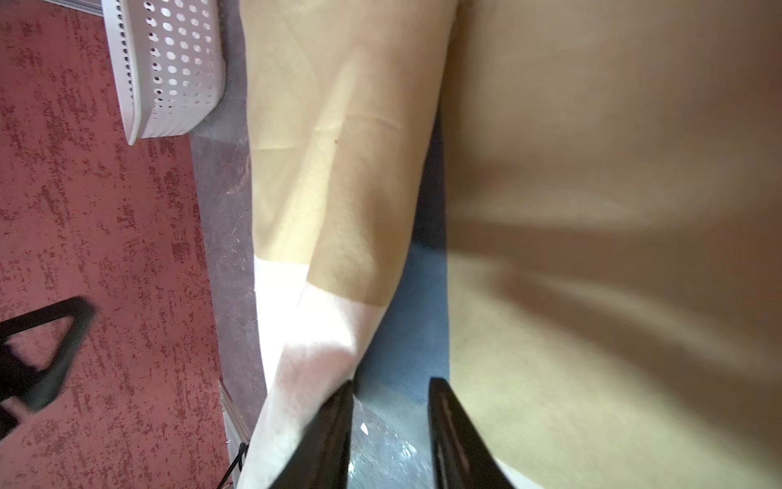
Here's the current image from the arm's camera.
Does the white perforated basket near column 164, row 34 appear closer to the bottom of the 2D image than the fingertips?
No.
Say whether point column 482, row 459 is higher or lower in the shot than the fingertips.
Lower.
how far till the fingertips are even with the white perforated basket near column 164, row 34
27.0 centimetres.
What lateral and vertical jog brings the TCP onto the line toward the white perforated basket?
Left 22.7 centimetres, up 13.9 centimetres.
